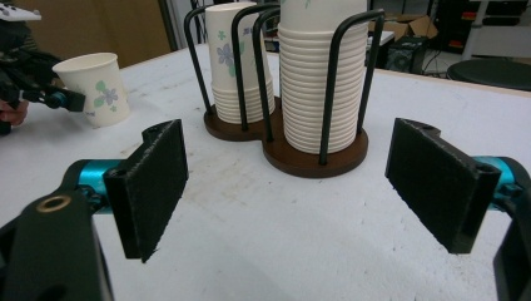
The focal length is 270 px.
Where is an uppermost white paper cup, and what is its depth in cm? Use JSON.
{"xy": [87, 72], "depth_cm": 32.4}
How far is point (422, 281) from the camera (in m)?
0.159
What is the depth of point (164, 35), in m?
2.040
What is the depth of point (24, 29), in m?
0.325
